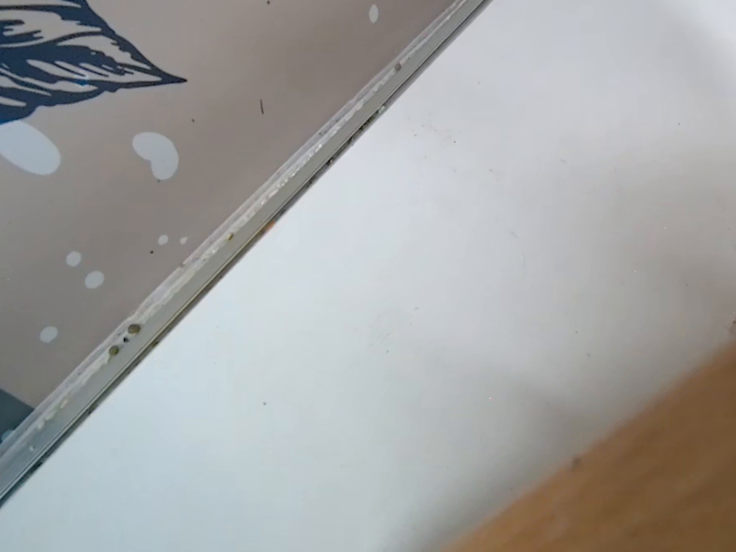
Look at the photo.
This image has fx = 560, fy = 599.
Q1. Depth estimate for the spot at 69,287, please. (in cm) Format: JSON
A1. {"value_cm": 29.8}

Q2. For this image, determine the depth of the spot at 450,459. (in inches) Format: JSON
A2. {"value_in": 7.9}

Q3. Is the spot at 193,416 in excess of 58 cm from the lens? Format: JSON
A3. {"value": false}

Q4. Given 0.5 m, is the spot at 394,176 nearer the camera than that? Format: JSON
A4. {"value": true}

